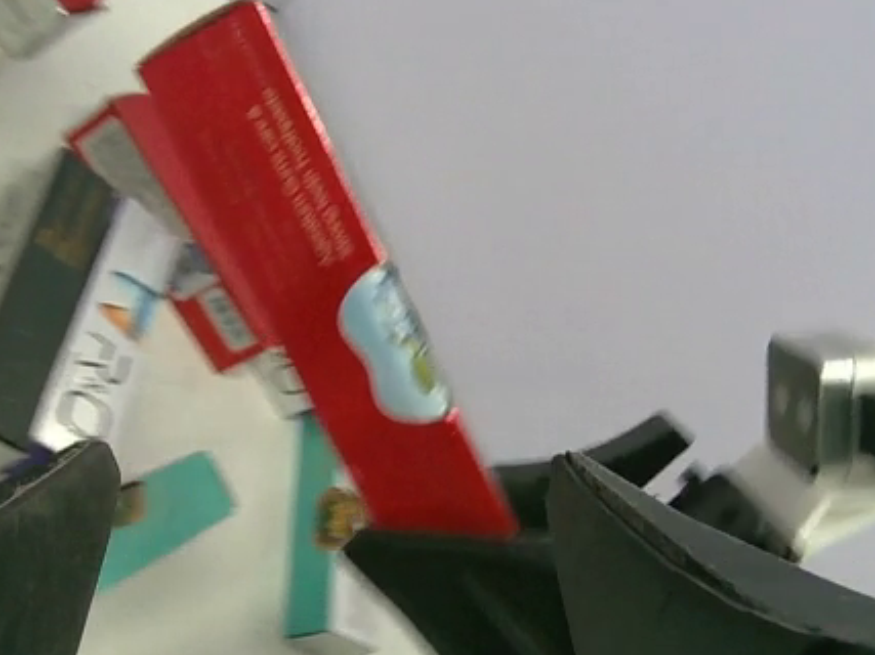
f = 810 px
Q1. If every pixel's y were replaced by height minus y, which side would the red carton near (x=271, y=211) land on, left or right?
A1. Left.

Q2. If the red carton near (x=271, y=211) slid sideways at a constant speed, which way, right or left, would get it out of the photo sooner?
A2. Left.

